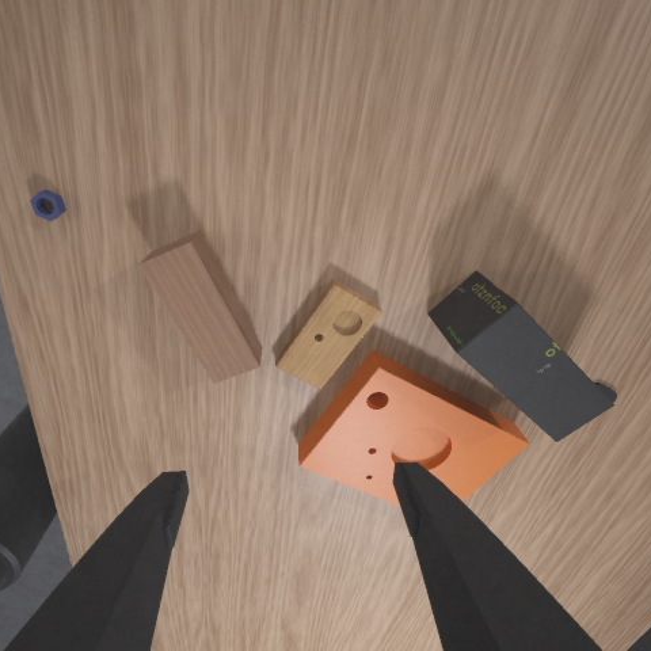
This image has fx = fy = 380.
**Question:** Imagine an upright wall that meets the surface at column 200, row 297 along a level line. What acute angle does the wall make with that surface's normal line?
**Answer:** 0°

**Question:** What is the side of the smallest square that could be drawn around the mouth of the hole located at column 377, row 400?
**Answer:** 0.6 inches

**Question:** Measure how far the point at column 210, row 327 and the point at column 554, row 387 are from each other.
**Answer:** 7.5 inches

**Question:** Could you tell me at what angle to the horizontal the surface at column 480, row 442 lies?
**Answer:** 0°

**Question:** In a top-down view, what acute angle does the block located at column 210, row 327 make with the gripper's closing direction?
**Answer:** 68°

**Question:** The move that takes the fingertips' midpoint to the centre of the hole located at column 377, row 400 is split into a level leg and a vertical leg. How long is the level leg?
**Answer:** 2.9 inches

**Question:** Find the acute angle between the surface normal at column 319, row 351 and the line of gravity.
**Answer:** 0°

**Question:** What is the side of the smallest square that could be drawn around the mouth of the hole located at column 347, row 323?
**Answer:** 0.7 inches

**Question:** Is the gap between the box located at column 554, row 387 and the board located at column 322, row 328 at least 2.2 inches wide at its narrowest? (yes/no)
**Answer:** No

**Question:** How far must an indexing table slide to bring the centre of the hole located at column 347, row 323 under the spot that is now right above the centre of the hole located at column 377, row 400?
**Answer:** 2.1 inches

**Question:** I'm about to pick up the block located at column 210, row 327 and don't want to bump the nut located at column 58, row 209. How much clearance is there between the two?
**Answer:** 1.8 inches

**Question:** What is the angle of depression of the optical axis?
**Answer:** 62°

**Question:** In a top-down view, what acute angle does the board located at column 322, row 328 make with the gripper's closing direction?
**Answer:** 57°

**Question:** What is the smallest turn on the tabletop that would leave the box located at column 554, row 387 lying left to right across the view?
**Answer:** 43°

